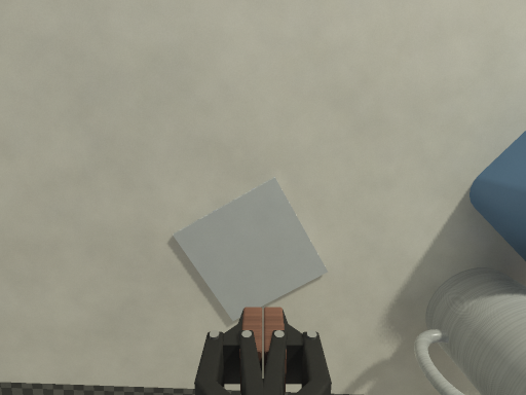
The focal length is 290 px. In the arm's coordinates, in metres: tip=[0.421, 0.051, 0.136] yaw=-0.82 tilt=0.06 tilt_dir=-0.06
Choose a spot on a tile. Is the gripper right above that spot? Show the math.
Tile: at (252, 249)
Where the gripper would land: (258, 255)
Offset right in the picture ≈ -0.006 m
Offset up in the picture ≈ 0.005 m
Picture right, in the arm's axes = (cos(yaw), sin(yaw)) = (cos(-0.82), sin(-0.82)) = (0.682, -0.731)
Picture up, in the arm's axes = (-sin(yaw), cos(yaw)) = (0.731, 0.682)
Move = offset right × picture right + offset up × picture up = -0.006 × (0.682, -0.731) + 0.005 × (0.731, 0.682) = (0.000, 0.008) m
Target = tip + move = (0.421, 0.051) + (0.000, 0.008) = (0.421, 0.059) m
Distance to move = √(0.000² + 0.008²) = 0.008 m
Lined up (within 0.02 m)? 0.008 < 0.02, so yes
